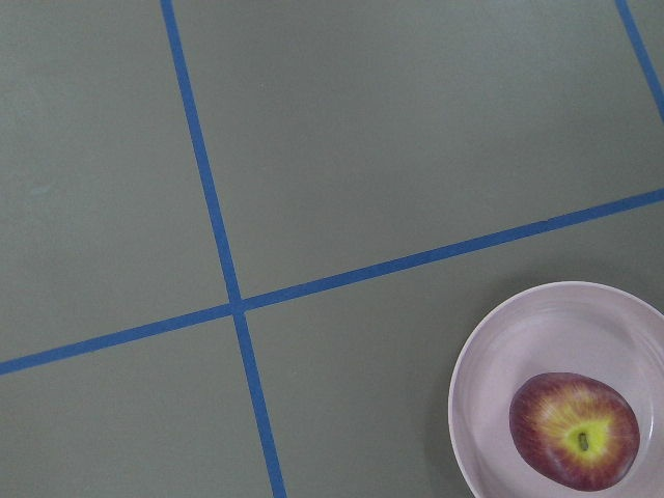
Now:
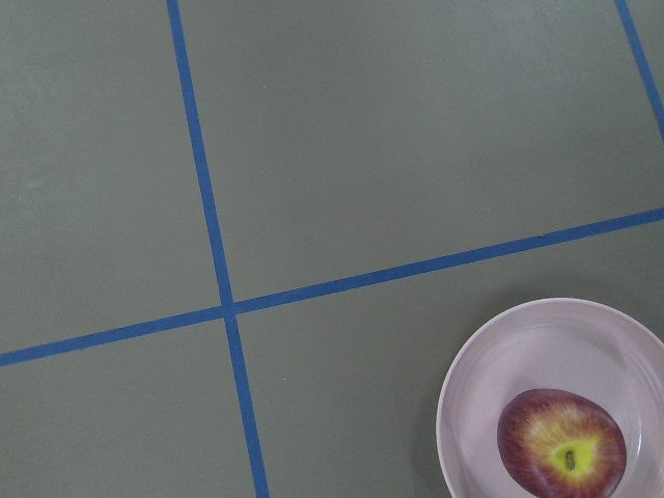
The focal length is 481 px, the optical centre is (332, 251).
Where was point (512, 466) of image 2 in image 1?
[525, 450]
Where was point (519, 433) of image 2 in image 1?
[531, 416]
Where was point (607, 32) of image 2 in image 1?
[602, 15]
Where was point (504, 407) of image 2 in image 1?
[515, 391]
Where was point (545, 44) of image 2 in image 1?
[540, 29]
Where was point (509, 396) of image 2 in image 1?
[520, 381]
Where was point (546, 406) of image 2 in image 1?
[557, 389]
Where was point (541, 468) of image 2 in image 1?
[554, 450]
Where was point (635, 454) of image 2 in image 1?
[647, 435]
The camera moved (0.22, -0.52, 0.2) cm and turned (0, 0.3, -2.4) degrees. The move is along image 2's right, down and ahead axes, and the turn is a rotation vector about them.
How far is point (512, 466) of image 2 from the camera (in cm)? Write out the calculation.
In image 1: (525, 450)
Lens distortion: small
Corrected for the turn = (525, 450) rotated by (0, -0.3, 2.4) degrees = (514, 457)
Parallax in y = 457 - 466 = -9 px, too small to triangulate
Depth ~ 34.4 cm
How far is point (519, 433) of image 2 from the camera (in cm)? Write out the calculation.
In image 1: (531, 416)
Lens distortion: small
Corrected for the turn = (531, 416) rotated by (0, -0.3, 2.4) degrees = (521, 424)
Parallax in y = 424 - 433 = -9 px, too small to triangulate
Depth ~ 33.9 cm
